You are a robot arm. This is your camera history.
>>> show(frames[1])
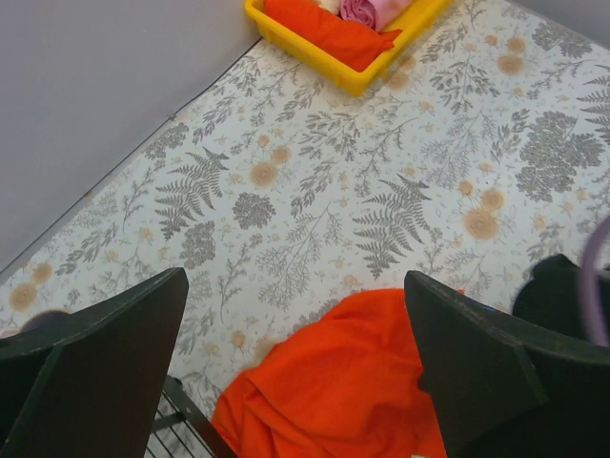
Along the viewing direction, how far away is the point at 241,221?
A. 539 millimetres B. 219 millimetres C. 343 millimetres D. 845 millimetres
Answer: A
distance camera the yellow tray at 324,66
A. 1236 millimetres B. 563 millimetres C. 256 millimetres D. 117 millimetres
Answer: B
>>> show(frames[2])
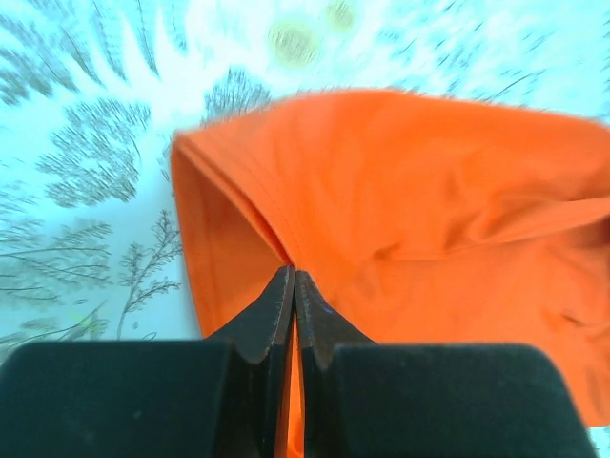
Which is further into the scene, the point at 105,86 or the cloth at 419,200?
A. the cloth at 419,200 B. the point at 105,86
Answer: A
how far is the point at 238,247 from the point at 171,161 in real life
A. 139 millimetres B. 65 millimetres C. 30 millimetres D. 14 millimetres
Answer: B
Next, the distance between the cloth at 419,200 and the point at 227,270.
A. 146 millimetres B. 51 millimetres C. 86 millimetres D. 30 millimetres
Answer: A
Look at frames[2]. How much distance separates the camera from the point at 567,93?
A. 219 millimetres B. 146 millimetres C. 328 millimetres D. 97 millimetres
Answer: C
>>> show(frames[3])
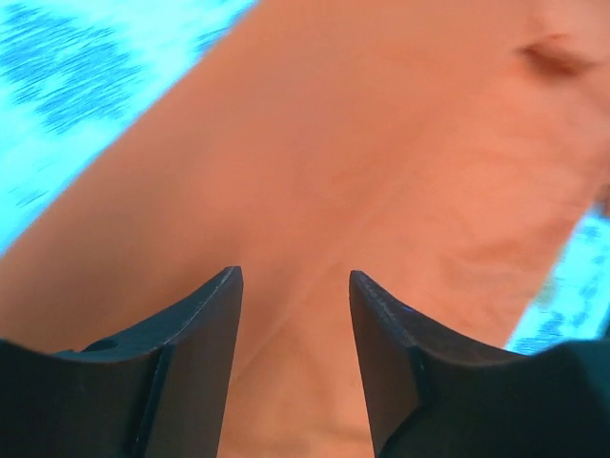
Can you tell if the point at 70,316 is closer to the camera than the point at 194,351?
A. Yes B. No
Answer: B
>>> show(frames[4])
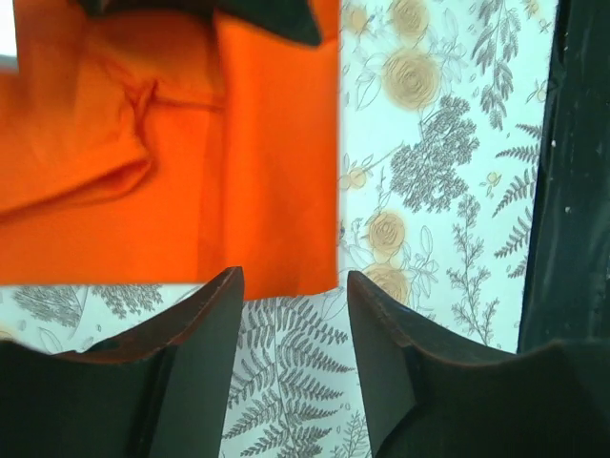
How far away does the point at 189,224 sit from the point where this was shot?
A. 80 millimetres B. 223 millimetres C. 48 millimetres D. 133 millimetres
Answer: B
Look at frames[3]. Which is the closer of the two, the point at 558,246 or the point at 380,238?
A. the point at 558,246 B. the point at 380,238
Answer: B
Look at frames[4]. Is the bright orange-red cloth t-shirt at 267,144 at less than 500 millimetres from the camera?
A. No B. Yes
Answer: B
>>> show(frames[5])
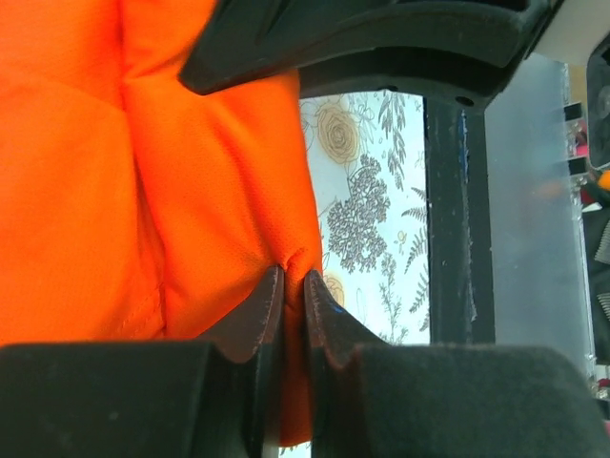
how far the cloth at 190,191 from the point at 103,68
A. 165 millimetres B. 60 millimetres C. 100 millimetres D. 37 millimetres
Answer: B
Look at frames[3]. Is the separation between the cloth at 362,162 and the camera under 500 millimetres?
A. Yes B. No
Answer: A
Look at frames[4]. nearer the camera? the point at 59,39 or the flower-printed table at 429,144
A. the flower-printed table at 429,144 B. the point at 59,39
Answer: B
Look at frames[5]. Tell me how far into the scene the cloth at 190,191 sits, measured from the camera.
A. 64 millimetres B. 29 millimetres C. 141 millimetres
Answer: C
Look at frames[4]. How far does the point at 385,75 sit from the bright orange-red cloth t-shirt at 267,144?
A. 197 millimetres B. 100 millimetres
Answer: B
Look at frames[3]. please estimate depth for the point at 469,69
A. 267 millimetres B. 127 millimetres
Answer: A
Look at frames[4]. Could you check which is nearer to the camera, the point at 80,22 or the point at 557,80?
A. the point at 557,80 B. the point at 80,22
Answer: B
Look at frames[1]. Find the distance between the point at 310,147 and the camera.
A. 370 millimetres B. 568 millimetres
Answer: B
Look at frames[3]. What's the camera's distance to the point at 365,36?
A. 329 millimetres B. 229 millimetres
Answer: B
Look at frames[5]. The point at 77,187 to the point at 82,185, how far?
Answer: 2 millimetres
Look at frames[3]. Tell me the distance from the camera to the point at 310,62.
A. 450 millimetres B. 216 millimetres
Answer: B
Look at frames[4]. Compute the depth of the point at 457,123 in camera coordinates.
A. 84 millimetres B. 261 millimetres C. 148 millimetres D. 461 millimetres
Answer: B
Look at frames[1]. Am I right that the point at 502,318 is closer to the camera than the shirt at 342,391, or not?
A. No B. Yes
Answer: B
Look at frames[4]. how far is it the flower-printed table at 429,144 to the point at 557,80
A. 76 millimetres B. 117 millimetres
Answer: B
